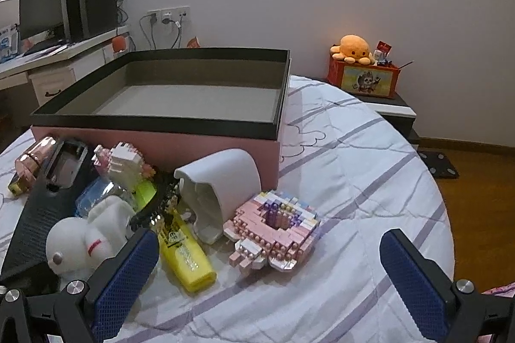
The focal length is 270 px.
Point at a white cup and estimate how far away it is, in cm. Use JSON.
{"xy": [221, 189], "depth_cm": 15.6}
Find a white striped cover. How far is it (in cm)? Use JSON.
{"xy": [316, 334], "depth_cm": 11.3}
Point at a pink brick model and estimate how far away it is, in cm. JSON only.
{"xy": [277, 234], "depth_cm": 14.6}
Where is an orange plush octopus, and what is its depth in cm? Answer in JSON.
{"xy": [354, 47], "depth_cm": 106.5}
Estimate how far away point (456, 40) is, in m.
1.143
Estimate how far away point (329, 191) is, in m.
0.205
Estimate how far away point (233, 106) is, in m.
0.326
